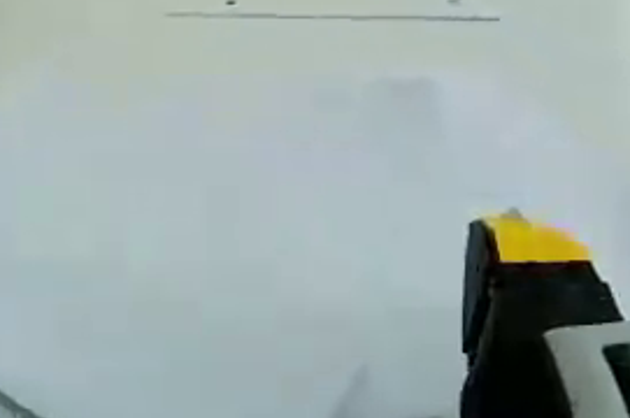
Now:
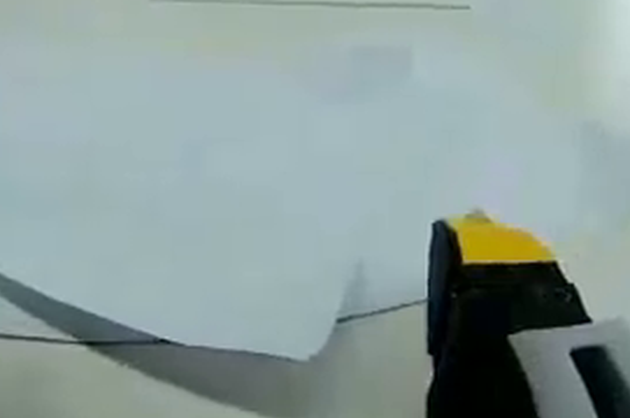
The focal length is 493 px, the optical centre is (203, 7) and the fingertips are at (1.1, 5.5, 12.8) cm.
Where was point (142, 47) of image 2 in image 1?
[143, 76]
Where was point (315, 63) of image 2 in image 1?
[328, 94]
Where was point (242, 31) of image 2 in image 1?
[253, 53]
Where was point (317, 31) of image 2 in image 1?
[334, 50]
